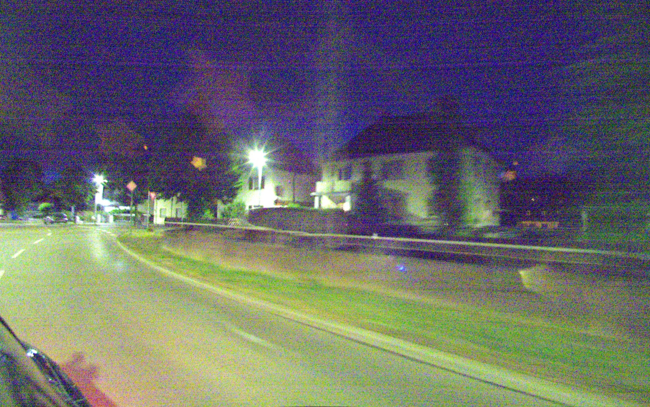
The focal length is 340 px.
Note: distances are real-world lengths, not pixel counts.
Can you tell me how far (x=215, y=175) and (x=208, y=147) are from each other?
1605 mm

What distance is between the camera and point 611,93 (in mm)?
4436

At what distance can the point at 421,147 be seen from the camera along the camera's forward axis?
974 inches

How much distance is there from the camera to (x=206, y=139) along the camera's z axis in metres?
19.4

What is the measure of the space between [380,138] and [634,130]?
2498 centimetres

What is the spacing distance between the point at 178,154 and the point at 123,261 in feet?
29.7

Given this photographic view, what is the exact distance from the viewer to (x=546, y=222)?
238 feet

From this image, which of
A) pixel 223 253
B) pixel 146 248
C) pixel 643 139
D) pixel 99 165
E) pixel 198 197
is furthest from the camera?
pixel 99 165

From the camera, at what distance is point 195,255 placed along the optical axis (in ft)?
31.1

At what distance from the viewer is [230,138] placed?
20416 millimetres

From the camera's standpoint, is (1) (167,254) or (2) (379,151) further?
(2) (379,151)

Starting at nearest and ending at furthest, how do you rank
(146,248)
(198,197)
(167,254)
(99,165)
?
(167,254) → (146,248) → (198,197) → (99,165)

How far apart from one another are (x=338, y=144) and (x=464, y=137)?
26.1 feet

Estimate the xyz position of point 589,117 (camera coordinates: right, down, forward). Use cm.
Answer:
(358, -110, 449)

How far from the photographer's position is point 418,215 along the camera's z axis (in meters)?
24.0

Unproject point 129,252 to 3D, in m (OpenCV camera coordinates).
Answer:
(-6.84, 1.73, 12.11)

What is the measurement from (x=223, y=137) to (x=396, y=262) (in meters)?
12.6

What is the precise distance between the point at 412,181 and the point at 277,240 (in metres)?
18.5

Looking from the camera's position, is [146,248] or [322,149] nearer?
[322,149]

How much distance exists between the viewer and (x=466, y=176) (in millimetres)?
13204

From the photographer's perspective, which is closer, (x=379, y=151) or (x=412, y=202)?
(x=412, y=202)

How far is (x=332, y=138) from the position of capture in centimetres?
707

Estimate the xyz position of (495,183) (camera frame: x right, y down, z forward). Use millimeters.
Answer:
(13753, -1434, 26541)
